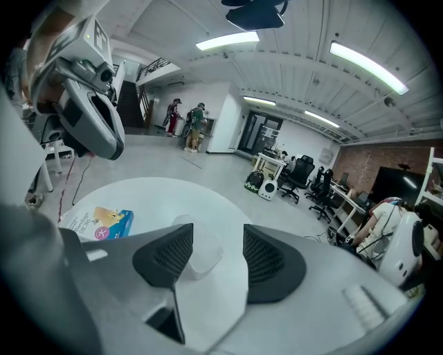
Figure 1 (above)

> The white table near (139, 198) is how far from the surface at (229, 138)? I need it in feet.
~14.6 feet
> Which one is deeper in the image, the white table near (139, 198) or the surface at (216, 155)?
the surface at (216, 155)
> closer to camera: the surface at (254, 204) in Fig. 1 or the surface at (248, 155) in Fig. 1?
the surface at (254, 204) in Fig. 1
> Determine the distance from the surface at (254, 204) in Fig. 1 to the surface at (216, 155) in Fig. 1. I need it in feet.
~9.3 feet
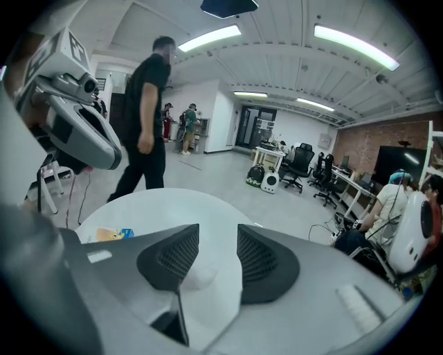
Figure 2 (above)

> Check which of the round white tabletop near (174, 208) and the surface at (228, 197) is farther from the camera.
the surface at (228, 197)
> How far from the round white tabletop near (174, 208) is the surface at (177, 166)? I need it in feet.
~7.2 feet
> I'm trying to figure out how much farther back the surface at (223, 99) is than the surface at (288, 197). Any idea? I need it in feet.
~4.8 feet
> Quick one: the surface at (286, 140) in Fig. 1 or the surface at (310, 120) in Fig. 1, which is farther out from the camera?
the surface at (286, 140) in Fig. 1
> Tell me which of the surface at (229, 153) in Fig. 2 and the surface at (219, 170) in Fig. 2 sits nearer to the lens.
the surface at (219, 170) in Fig. 2
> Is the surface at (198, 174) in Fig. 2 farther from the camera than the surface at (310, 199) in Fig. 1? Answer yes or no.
no
